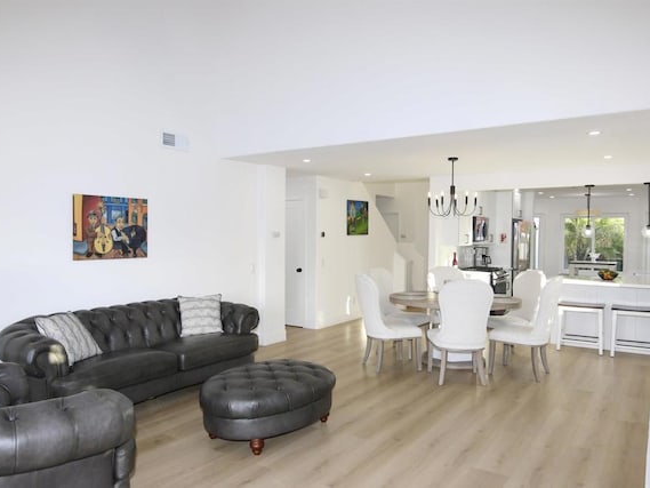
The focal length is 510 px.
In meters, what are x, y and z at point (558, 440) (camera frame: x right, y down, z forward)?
(1.74, 1.47, 3.81)

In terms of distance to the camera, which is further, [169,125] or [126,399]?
[169,125]

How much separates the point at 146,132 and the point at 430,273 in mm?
4247

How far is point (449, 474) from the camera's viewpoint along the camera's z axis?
10.7 ft

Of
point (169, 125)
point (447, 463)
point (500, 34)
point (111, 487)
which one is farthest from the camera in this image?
point (169, 125)

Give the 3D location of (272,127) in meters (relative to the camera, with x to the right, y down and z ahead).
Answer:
(-0.62, -1.37, 5.96)

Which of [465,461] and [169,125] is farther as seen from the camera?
[169,125]

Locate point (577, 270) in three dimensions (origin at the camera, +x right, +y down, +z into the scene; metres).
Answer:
(4.96, 0.52, 10.02)

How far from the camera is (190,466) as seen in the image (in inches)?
133

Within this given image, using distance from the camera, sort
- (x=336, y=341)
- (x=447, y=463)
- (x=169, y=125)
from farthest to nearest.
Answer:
(x=336, y=341)
(x=169, y=125)
(x=447, y=463)

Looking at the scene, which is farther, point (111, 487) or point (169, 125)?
point (169, 125)

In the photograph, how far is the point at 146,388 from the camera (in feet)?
14.4

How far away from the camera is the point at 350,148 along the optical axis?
18.4 feet

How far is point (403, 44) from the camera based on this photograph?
489 centimetres

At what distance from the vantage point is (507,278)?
9065 millimetres

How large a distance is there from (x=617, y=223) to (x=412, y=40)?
8.24 metres

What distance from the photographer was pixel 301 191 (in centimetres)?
827

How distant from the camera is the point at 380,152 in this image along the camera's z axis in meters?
5.89

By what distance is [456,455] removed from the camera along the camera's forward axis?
3543 millimetres

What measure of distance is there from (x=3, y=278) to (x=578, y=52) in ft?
17.0

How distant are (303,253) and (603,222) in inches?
277

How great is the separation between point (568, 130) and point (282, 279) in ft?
14.0

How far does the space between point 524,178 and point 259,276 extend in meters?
4.10
